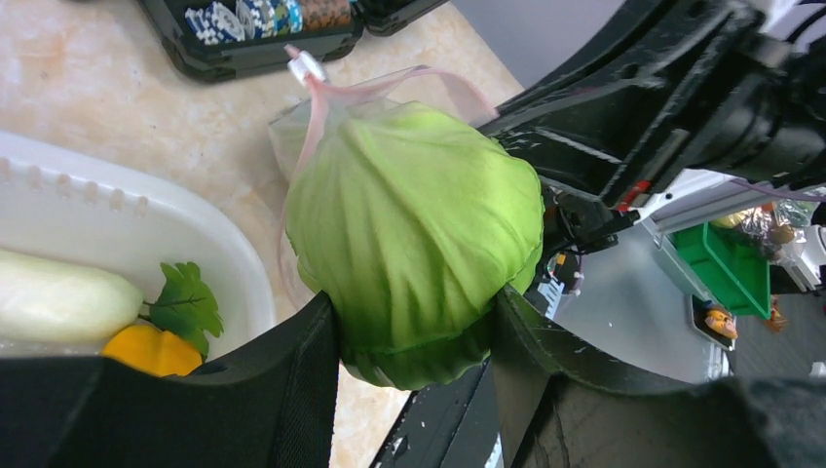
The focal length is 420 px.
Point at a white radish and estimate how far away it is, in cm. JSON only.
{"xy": [70, 302], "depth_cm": 26.8}
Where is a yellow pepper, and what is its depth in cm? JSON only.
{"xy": [147, 348], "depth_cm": 27.8}
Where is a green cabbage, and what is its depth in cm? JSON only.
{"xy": [414, 200], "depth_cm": 11.7}
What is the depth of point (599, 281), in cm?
68.5
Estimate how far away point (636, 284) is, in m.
0.744
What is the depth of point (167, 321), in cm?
30.1
